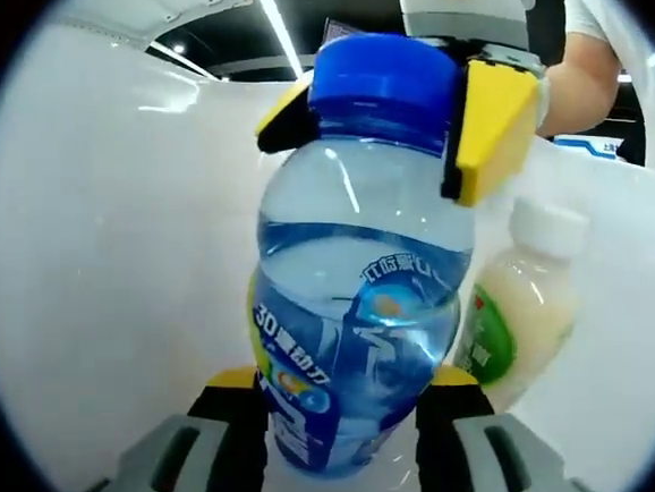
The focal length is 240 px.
- the small milky drink bottle @ x=522, y=306 depth estimate: 7 cm.
- farther from viewpoint the spot at x=226, y=373 vs the spot at x=251, y=108: The spot at x=251, y=108.
- more distant of the spot at x=425, y=109 / the spot at x=389, y=443: The spot at x=389, y=443.
- point-to-point distance the spot at x=425, y=109–the small milky drink bottle @ x=522, y=306: 8 cm.
- camera-to-spot at x=459, y=375 distance: 8 cm.
